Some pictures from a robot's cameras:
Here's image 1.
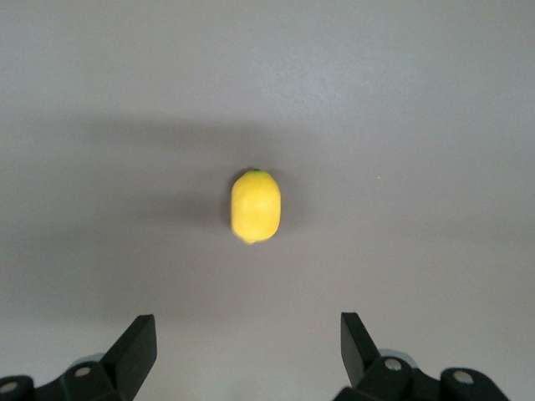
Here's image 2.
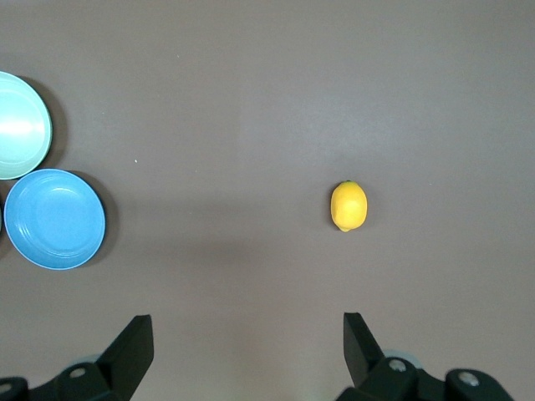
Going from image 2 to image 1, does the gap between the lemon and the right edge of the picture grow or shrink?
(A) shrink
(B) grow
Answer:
B
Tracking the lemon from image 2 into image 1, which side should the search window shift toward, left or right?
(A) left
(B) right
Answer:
A
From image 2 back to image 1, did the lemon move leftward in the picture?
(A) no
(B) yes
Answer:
B
